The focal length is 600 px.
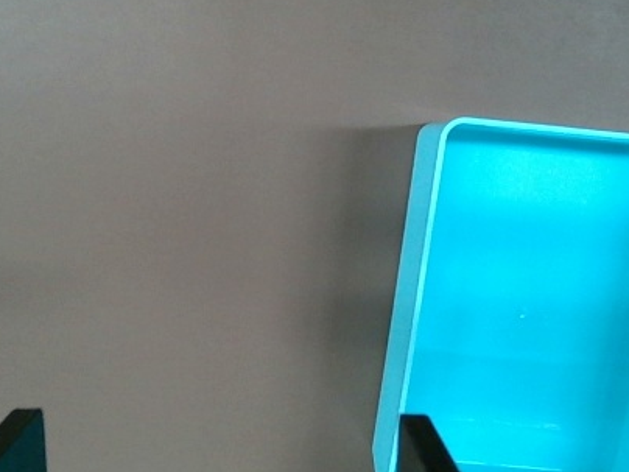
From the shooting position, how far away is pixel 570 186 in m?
0.511

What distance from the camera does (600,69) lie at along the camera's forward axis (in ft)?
1.605

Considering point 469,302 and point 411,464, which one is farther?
point 469,302

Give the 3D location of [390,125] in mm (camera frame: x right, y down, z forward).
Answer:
(60, -90, 489)

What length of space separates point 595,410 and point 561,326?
0.089 meters

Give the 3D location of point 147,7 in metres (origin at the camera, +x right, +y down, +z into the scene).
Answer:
(-0.131, -0.179, 0.452)

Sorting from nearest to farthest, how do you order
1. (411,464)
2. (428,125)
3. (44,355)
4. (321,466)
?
(411,464), (428,125), (44,355), (321,466)

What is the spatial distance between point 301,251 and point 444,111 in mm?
163

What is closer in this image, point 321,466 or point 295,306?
point 295,306

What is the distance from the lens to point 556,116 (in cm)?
49.6

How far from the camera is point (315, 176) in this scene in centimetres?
49.5

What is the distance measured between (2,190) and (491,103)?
40.7 centimetres

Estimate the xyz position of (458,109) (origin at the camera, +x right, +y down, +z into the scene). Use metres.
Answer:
(0.115, -0.102, 0.490)

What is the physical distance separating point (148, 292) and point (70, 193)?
10.5cm

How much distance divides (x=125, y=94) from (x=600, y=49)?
0.379 meters

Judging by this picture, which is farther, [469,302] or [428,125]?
[469,302]

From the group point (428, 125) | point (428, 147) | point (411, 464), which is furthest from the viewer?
point (428, 125)

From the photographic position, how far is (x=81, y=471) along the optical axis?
0.548 meters

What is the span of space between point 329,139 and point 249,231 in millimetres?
100

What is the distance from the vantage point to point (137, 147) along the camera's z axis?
479 mm

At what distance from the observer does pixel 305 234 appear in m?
0.506

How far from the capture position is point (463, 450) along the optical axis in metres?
0.565

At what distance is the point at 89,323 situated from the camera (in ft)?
1.683
